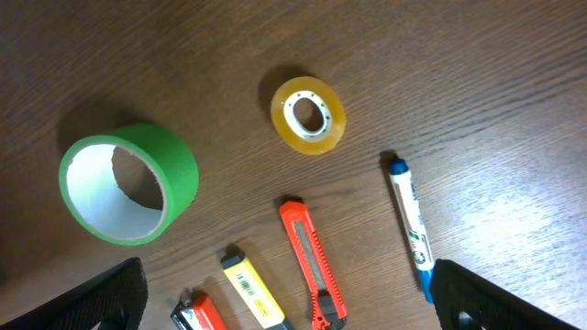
80 mm: is the smaller yellow tape roll located at x=310, y=142 wider than that?

Nope.

depth from camera for the smaller yellow tape roll located at x=310, y=142
Measure in millimeters.

Approx. 225 mm.

